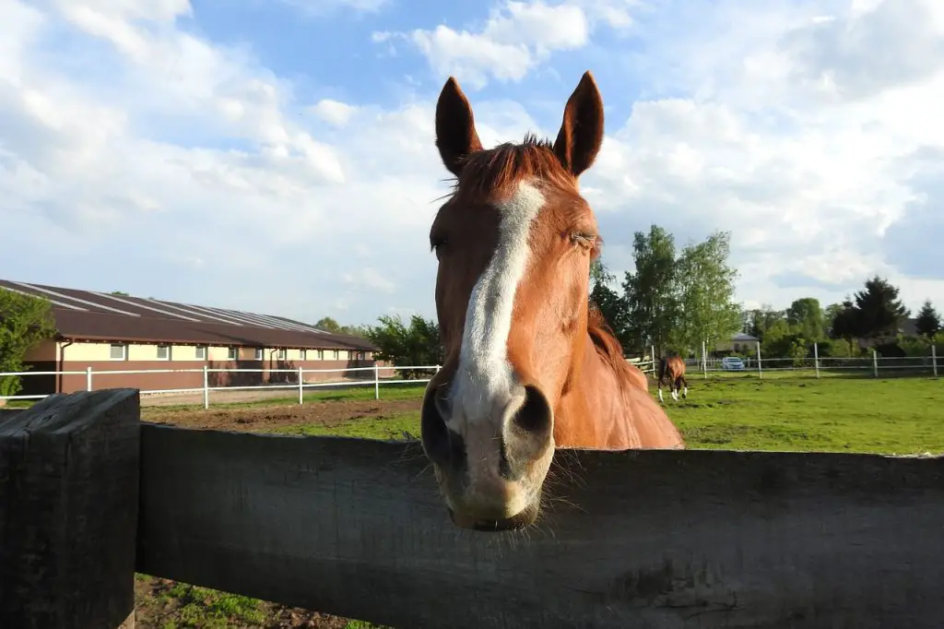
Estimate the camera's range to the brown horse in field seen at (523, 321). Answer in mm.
1112mm.
